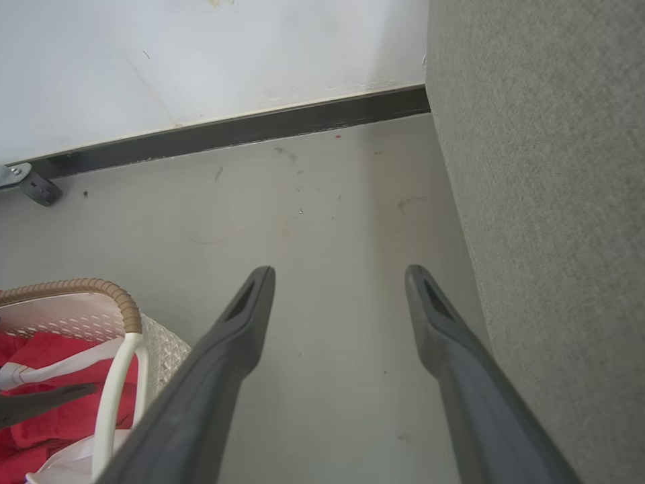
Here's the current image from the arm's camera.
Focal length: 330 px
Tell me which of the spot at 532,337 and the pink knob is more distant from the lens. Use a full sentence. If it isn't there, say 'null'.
null
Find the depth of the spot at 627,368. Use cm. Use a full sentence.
From the viewpoint of this photo, the spot at 627,368 is 8.6 centimeters away.
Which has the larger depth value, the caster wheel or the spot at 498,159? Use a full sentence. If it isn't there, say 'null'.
Of the caster wheel and the spot at 498,159, the one with the larger depth is the caster wheel.
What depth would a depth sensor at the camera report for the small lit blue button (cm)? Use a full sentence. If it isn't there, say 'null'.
null
